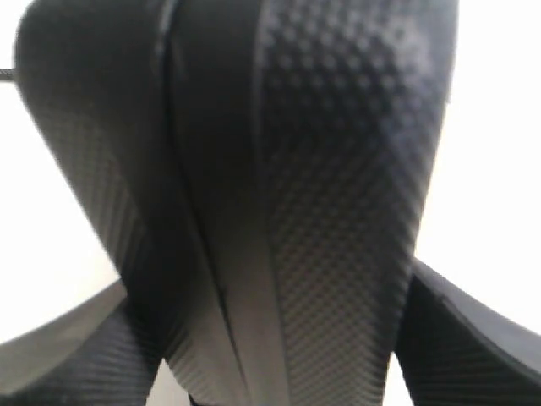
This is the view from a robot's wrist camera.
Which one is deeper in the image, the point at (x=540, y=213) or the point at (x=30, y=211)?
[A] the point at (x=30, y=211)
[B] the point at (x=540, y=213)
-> [B]
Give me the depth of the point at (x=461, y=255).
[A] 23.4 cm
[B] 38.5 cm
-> [B]
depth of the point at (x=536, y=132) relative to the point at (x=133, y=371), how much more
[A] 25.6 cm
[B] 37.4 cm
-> [B]
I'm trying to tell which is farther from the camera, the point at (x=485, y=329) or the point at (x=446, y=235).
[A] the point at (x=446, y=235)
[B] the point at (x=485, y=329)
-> [A]
